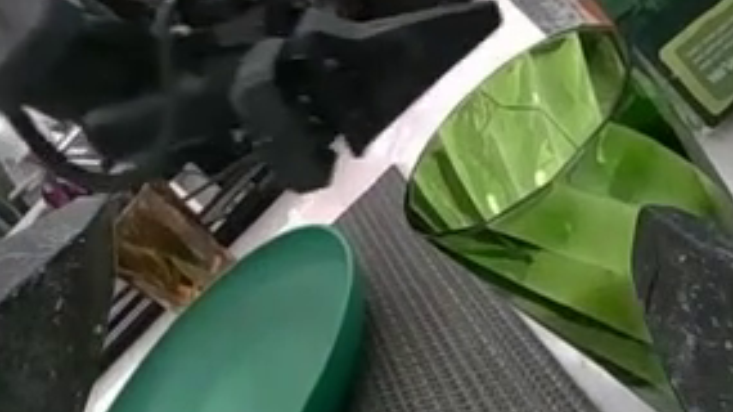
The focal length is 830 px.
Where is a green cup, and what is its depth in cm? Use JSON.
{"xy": [502, 153], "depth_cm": 31.7}
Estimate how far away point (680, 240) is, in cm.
9.5
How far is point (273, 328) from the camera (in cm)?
55.2
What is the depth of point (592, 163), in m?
0.239
